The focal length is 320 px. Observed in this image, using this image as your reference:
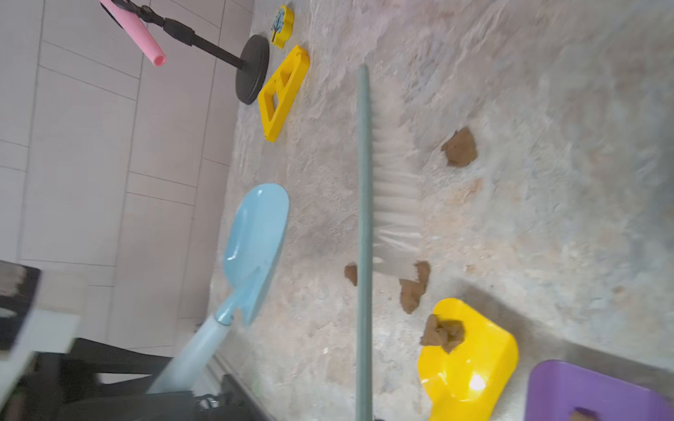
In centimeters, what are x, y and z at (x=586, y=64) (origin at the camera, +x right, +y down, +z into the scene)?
(16.7, -8.9, 21.2)

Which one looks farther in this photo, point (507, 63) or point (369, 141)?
point (507, 63)

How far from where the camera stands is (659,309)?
0.16 meters

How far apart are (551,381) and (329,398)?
9.86 inches

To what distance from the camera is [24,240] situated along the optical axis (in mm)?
569

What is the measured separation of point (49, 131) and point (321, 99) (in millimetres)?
472

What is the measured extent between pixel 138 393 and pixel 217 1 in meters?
0.71

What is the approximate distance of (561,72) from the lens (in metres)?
0.22

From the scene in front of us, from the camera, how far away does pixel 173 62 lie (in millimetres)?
683

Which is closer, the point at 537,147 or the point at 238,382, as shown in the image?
the point at 537,147

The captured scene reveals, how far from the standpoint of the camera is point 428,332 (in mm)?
240

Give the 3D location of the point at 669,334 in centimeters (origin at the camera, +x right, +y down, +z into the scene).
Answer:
(18.1, 6.2, 15.1)

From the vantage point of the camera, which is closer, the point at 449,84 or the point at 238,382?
the point at 449,84

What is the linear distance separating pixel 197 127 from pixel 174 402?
1.913ft

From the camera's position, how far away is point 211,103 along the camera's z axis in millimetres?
723

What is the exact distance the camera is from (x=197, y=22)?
27.67 inches

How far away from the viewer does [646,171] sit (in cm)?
17.6
